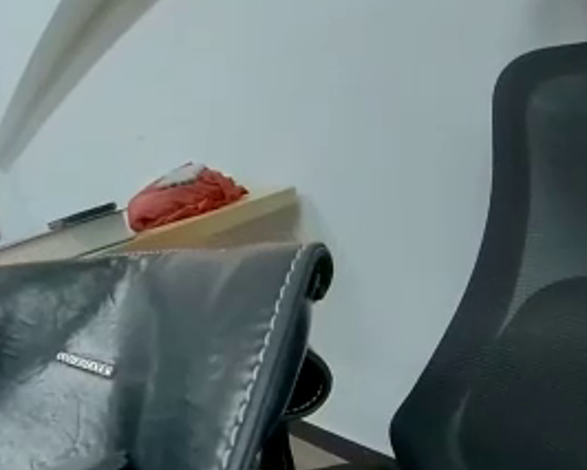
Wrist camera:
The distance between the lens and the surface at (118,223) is 42.1 centimeters.
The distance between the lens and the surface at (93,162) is 120.1 centimeters.
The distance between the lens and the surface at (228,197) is 60.5 centimeters.
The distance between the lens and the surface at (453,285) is 60.0 centimeters.
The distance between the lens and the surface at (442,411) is 35.2 centimeters.
